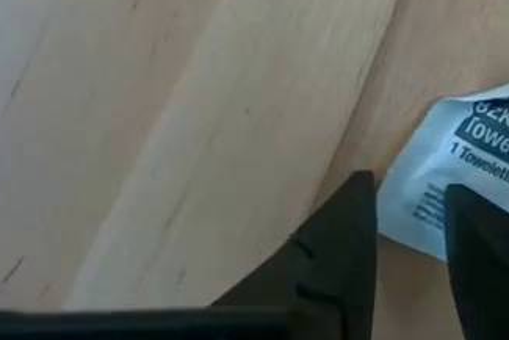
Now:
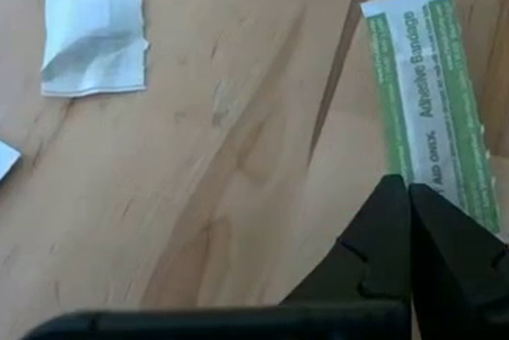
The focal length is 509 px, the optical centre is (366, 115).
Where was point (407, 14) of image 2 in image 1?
out of view
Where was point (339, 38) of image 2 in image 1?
out of view
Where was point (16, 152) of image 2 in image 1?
out of view
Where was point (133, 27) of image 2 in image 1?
out of view
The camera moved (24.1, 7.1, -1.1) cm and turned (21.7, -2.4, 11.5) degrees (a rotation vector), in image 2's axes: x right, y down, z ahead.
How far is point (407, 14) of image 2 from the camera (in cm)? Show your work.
In image 1: out of view, so can't triangulate
Depth by eye: about 12.2 cm
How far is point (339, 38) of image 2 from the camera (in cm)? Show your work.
In image 1: out of view, so can't triangulate
Depth by eye: about 12.4 cm
